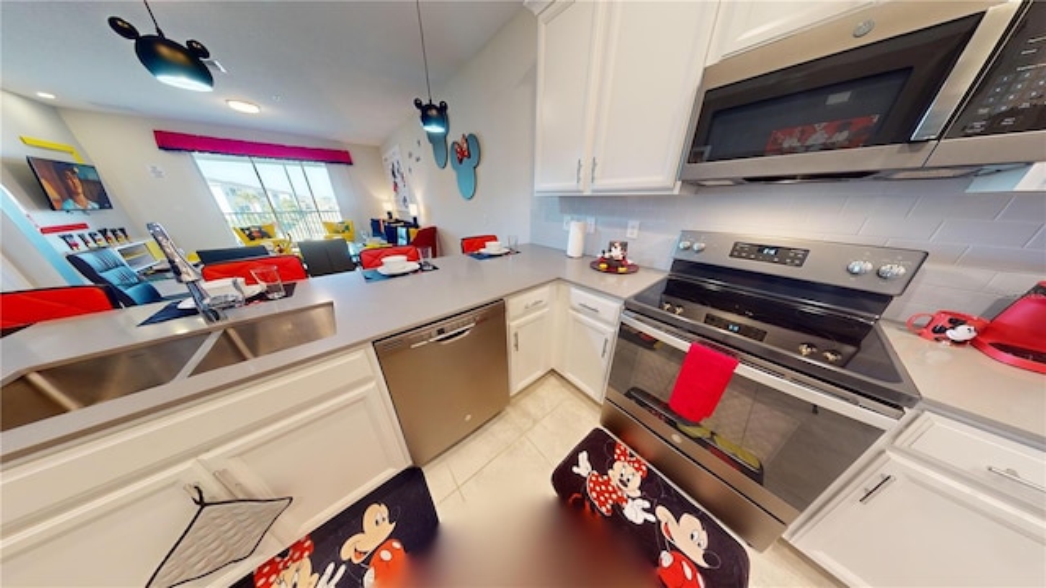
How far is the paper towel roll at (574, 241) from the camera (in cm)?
176.3
